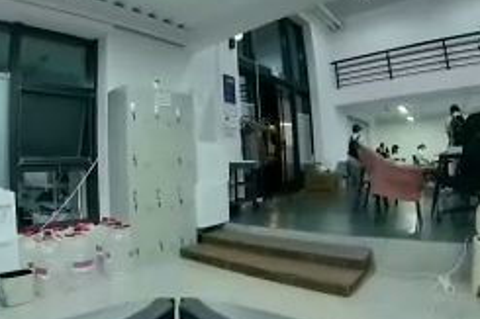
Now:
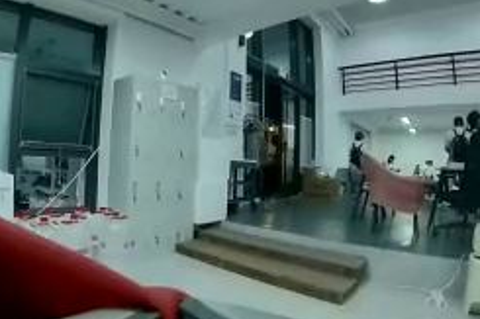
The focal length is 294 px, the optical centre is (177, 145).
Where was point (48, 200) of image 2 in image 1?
[51, 215]
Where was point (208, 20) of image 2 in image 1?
[197, 26]
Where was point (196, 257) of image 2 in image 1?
[201, 260]
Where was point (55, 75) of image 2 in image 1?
[50, 91]
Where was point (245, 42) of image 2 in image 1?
[236, 44]
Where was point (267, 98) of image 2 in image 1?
[262, 98]
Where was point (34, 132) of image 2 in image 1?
[32, 148]
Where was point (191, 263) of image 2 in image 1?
[195, 266]
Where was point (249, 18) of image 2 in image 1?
[237, 21]
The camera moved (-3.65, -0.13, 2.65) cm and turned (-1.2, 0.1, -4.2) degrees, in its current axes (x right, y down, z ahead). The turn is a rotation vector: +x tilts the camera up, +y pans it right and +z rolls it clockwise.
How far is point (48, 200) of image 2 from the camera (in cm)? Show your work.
Same point in image 1: (51, 215)
Lens distortion: too large to triangulate
Depth ≈ 320.5 cm
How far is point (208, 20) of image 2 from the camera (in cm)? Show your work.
Same point in image 1: (197, 26)
Lens distortion: too large to triangulate
Depth ≈ 389.0 cm
